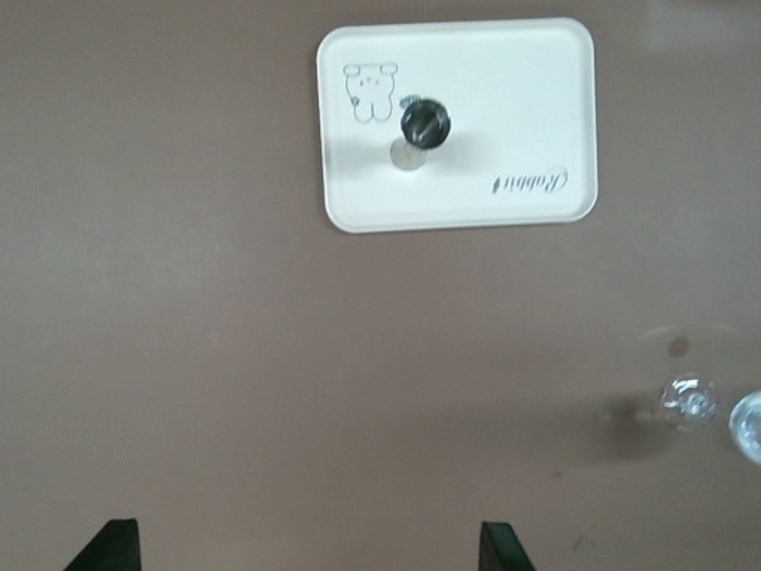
To reach the tray near (521,81) from the image centre, should the gripper move towards or away from the image's right edge?
towards
If this photo were flipped left to right, which half would the part of the tray near (521,81) appear in, right or left?
left
